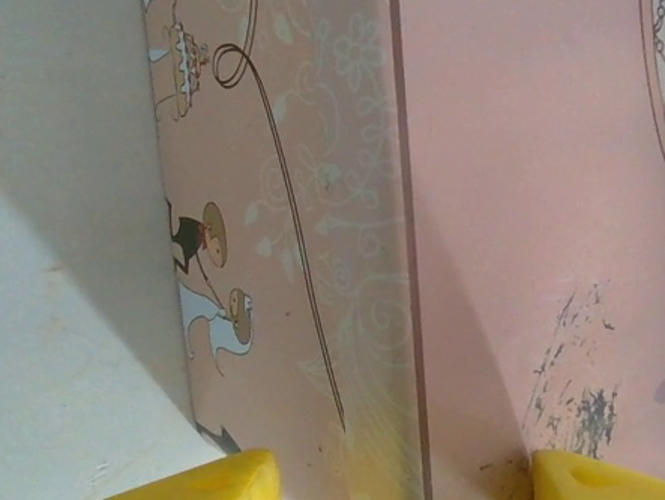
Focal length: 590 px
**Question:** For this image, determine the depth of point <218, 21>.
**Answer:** The depth is 10.4 cm.

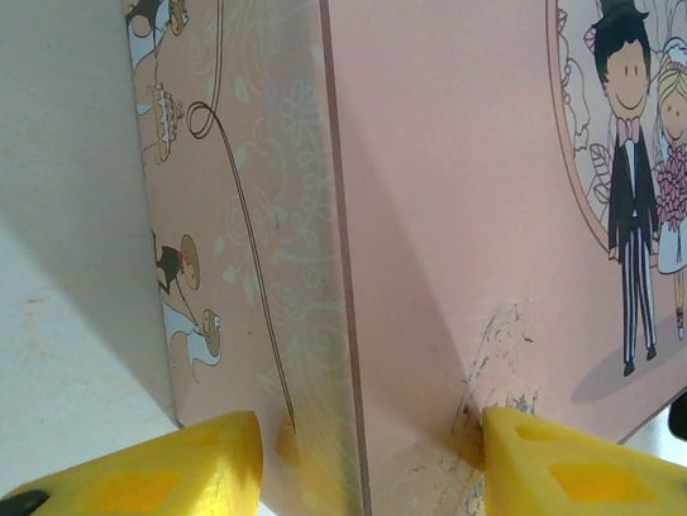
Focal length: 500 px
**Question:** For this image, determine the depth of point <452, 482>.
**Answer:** The depth is 8.9 cm.

